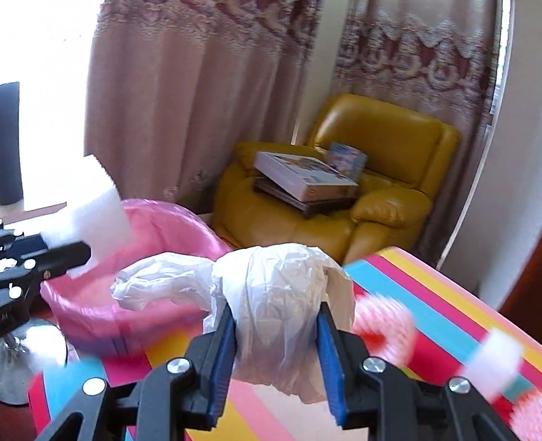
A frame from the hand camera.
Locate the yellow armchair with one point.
[371, 177]
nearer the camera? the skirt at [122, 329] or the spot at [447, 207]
No skirt in view, so I can't say.
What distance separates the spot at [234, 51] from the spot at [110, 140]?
approximately 0.693 meters
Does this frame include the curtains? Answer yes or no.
yes
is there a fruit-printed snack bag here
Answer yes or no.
no
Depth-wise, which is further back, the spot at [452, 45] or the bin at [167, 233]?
the spot at [452, 45]
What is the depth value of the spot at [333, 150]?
approximately 1.417 meters
